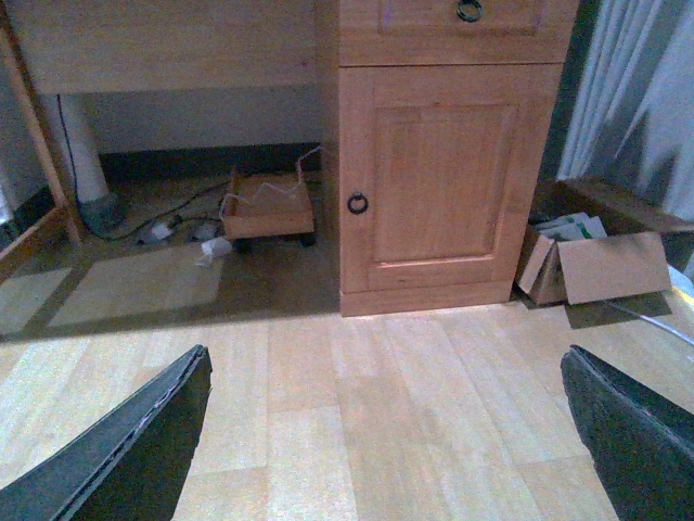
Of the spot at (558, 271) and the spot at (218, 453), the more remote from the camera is the spot at (558, 271).
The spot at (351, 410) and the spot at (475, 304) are 422mm apart.
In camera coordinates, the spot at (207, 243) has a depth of 1242mm.
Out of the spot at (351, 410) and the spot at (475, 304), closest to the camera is the spot at (351, 410).
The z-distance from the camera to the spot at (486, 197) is 899mm.
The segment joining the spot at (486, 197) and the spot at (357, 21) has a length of 422mm.
